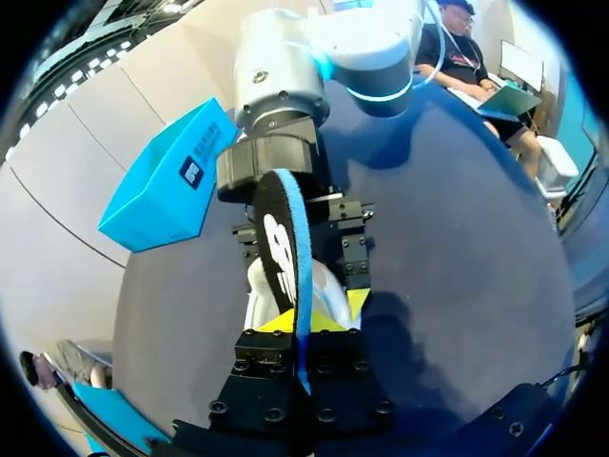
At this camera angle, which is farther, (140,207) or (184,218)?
(184,218)

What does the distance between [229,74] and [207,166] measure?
6.955 ft

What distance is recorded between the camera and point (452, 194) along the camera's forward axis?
0.22 m

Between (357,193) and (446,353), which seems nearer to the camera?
(446,353)

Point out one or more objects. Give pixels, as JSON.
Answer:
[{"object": "insole", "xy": [284, 244]}]

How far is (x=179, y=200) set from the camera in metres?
0.30

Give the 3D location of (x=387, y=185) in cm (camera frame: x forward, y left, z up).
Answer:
(26.7, -12.3, 6.9)

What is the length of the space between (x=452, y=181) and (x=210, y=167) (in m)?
0.46

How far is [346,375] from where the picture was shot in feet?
0.21

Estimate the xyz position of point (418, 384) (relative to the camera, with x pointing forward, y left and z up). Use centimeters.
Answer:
(13.7, -11.8, -15.5)

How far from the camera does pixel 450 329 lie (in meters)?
0.15

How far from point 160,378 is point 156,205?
11.99 inches

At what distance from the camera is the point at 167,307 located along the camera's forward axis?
0.939 ft

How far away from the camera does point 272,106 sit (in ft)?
0.48

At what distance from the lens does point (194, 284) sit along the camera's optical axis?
29.1 centimetres

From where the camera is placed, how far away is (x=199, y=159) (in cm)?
36.1

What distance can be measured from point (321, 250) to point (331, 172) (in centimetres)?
13.7

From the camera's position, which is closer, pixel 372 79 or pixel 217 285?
pixel 372 79
